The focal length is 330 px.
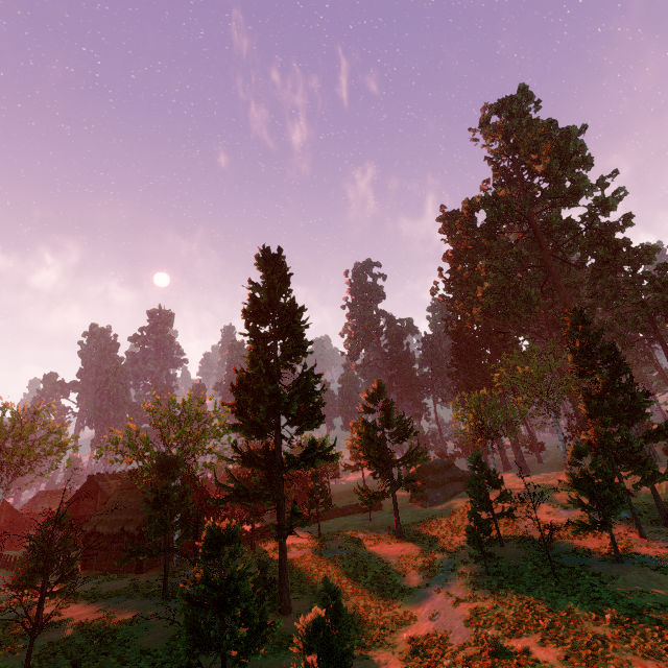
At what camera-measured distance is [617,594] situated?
49.2 feet

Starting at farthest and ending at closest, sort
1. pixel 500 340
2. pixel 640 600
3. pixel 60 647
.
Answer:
1. pixel 500 340
2. pixel 60 647
3. pixel 640 600

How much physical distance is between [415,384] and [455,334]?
64.5ft

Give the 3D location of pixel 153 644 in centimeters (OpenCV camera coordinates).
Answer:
(-895, 1543, 1659)

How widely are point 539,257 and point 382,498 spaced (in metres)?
41.0

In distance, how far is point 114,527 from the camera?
95.5 feet

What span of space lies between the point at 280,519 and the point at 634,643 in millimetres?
17064

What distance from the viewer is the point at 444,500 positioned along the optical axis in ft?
123

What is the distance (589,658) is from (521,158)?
2075 inches

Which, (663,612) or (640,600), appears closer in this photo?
(663,612)

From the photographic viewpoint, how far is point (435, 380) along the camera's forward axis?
246 ft

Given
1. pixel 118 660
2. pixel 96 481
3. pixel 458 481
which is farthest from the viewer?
pixel 96 481

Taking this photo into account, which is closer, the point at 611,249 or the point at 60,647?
the point at 60,647

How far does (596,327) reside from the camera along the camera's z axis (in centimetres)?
4269

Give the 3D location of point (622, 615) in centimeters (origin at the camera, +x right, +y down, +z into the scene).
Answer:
(1159, 1130, 1341)

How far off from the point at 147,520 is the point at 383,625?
16.7 metres

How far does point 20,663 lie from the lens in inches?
607

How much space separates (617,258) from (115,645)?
57.8m

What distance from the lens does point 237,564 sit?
88.0ft

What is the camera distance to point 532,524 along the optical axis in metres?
25.3

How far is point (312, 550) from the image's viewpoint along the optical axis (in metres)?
28.7

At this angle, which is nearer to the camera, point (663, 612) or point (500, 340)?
point (663, 612)

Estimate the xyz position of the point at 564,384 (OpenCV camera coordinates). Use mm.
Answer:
(29091, 6399, 42219)
